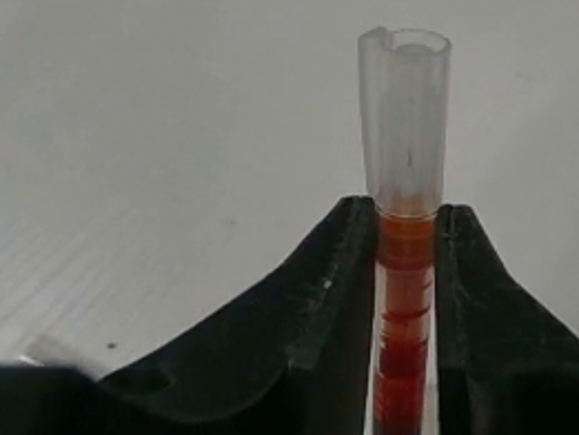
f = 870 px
Determine whether the spot at pixel <112, 183> is located at a distance greater than 80 centimeters from the camera. (yes/no)
Answer: no
The spot at pixel <327, 32> to the spot at pixel <347, 125>, how far?
Answer: Roughly 4.4 centimeters.
what depth is the spot at pixel <327, 32> at
Answer: Its depth is about 37.8 centimeters.
